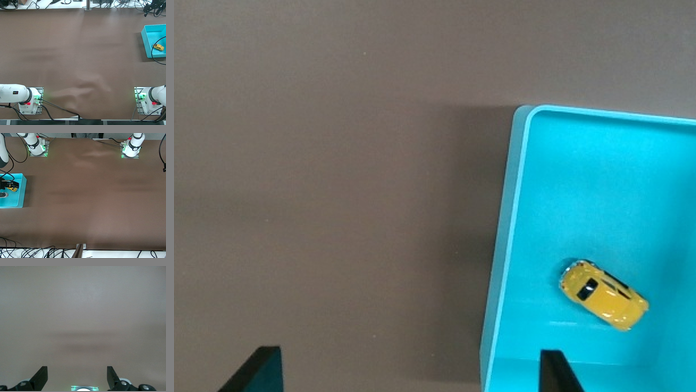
Judge whether the car at [602, 296] lies more than 0.62 m away from the camera. True or false?

False.

How much is the distance from the point at [666, 245] to the car at [602, 296]? Tell me briefly.

Straight line: 0.099 m.

distance from the point at [667, 73] to the point at [189, 262]? Tell me briefly.

Roughly 0.546 m in a straight line.

What's the as-the-crow-flies distance from the point at [633, 246] to the point at [493, 105]? Tell me briefly.

It comes to 0.227 m.

Taking depth into account, what's the distance between the point at [248, 17] and the point at [236, 337]? Tell me briefly.

About 0.350 m, straight-line.

